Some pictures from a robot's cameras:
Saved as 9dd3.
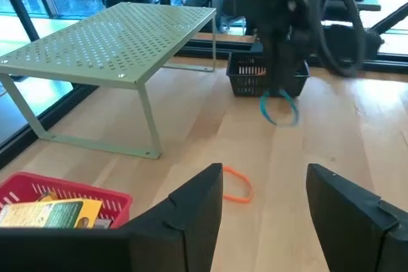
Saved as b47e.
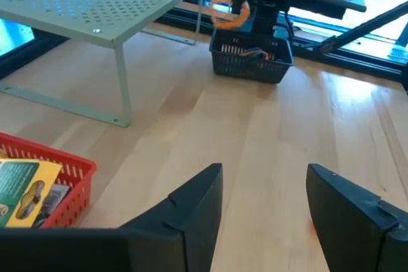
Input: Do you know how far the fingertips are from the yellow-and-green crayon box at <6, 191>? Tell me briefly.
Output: 232 millimetres.
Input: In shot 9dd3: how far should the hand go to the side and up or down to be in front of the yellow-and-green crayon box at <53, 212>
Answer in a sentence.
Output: Move 191 millimetres left and 110 millimetres down.
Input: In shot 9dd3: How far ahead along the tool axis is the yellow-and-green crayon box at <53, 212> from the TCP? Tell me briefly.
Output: About 119 millimetres, forward only.
